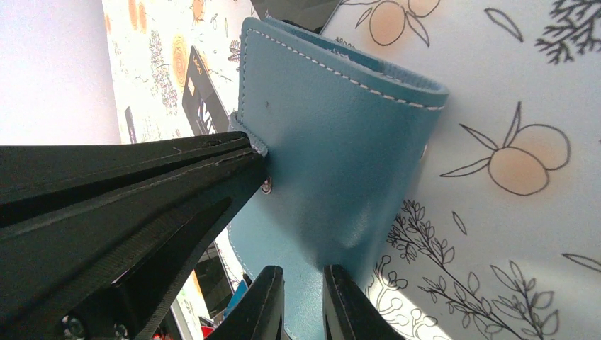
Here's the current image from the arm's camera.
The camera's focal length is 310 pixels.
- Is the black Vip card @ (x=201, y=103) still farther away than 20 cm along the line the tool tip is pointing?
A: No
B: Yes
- A
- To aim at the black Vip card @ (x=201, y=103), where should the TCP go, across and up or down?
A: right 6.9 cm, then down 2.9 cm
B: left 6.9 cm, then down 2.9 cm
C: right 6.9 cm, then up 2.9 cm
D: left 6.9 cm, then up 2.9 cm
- D
